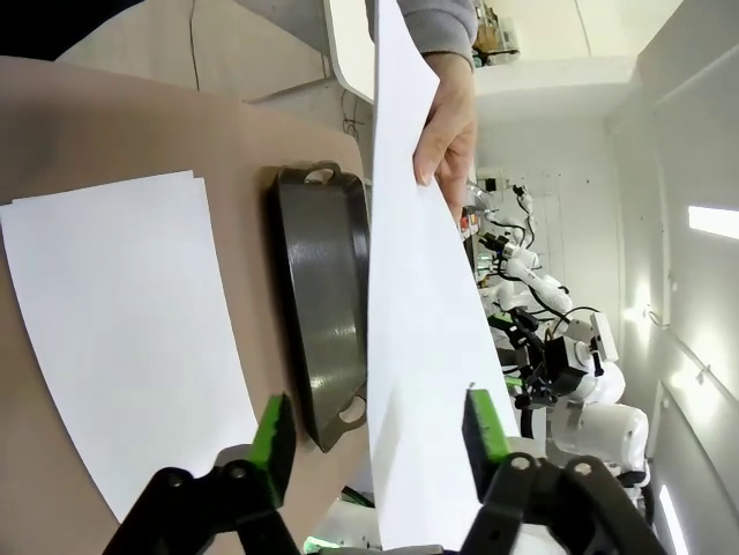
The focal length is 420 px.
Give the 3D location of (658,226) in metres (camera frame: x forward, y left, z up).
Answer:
(3.368, -2.874, 0.516)

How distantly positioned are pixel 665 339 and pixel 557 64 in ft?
9.578

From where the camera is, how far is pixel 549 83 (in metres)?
3.545

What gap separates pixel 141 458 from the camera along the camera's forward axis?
29.3 centimetres

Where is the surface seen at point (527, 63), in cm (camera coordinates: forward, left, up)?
(355.9, -160.2, 214.9)

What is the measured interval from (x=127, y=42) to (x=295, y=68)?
1318 millimetres

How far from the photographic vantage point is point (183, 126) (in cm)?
36.6

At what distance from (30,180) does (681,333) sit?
418.3 centimetres

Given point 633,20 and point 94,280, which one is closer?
point 94,280

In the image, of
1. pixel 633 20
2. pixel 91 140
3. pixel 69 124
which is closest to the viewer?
pixel 69 124

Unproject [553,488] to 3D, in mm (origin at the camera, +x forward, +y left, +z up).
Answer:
(90, -48, -54)

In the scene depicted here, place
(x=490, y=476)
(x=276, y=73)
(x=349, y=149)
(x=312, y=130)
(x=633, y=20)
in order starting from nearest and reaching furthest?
(x=490, y=476)
(x=312, y=130)
(x=349, y=149)
(x=276, y=73)
(x=633, y=20)

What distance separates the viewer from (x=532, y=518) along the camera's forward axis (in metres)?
0.092

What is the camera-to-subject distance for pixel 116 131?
289mm

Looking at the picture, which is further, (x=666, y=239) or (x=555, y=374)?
(x=666, y=239)

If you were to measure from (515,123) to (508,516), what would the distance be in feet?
16.759

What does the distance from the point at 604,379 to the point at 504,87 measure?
3845 millimetres

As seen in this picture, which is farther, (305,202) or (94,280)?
(305,202)

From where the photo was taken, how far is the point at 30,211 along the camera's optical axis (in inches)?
8.57

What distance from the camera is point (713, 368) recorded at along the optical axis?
2.348 metres

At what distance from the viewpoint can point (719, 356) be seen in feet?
7.371

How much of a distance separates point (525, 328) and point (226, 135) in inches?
18.88

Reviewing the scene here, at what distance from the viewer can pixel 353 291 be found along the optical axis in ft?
2.382
